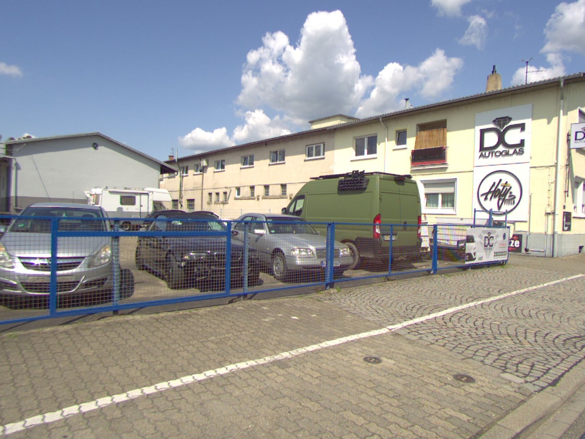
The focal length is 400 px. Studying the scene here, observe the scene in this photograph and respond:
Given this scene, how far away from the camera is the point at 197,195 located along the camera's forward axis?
41075 millimetres

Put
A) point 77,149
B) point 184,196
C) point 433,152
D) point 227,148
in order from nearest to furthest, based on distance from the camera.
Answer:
point 433,152 → point 77,149 → point 227,148 → point 184,196

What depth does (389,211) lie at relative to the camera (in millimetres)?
10416

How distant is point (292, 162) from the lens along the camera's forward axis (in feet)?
98.4

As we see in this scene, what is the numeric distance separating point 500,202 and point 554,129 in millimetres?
3640

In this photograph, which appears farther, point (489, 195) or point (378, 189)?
point (489, 195)

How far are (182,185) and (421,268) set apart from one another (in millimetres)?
36607

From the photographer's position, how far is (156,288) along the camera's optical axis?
7.10 meters

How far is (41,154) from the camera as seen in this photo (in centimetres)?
2902

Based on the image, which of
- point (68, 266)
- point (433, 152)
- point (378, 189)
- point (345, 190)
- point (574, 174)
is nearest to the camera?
point (68, 266)

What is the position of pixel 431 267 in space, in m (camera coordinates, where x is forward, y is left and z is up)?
(10.22, -3.56, -1.19)

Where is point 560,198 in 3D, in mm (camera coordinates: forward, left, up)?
(16848, -11240, 838)

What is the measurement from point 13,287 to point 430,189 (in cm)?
2001

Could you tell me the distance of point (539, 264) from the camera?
1364cm

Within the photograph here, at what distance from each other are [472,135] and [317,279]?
14547mm

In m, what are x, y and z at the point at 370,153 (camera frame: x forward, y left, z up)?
(24.66, -4.79, 3.92)

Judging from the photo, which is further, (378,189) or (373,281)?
(378,189)

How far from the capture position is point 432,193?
21.9 m

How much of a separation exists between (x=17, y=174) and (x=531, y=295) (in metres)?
31.9

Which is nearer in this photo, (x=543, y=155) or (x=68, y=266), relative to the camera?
(x=68, y=266)

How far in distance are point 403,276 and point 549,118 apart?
12627 mm

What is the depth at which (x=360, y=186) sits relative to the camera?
10575mm

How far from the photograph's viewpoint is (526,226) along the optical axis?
704 inches
